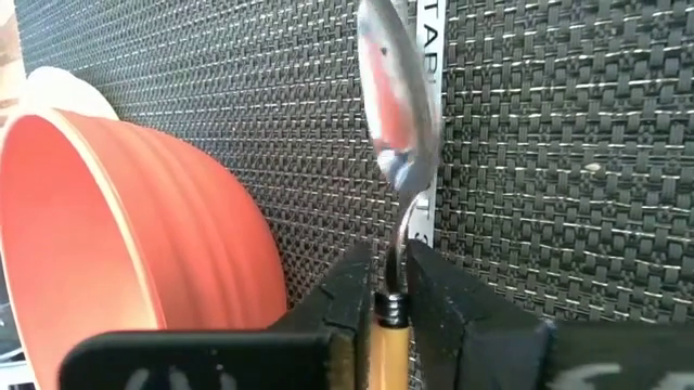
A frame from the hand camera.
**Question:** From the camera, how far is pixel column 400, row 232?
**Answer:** Approx. 9.9 cm

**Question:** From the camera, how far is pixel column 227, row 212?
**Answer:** Approx. 11.6 cm

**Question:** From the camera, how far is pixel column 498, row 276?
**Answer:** Approx. 11.0 cm

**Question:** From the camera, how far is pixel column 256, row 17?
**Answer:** Approx. 15.1 cm

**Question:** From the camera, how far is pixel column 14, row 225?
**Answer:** Approx. 16.1 cm

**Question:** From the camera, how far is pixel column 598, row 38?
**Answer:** Approx. 8.7 cm

